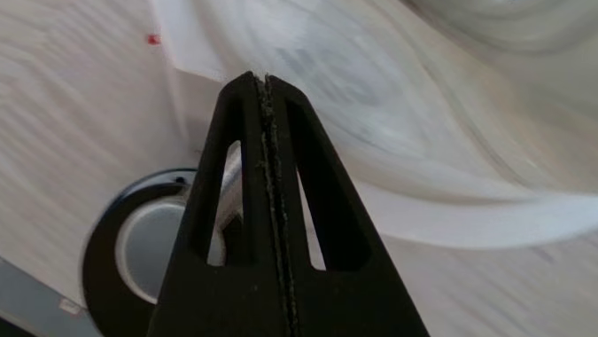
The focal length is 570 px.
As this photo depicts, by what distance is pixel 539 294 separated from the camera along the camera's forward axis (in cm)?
42.7

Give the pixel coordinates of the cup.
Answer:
(137, 246)

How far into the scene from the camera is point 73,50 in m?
0.386

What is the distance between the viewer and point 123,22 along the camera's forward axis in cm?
39.4

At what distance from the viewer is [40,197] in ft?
1.230

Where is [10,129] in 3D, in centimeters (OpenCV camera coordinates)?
(-20.5, -2.6, 37.4)

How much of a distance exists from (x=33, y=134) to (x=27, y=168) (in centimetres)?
2.5

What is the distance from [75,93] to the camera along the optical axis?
1.260 feet

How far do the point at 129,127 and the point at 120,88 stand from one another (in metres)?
0.029

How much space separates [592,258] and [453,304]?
0.335 ft

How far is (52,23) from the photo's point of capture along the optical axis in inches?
15.11

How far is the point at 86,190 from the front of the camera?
381 mm

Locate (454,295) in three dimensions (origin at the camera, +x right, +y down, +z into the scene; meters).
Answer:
(0.103, 0.086, 0.420)

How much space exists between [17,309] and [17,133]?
625 millimetres

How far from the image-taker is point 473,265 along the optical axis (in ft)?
1.388
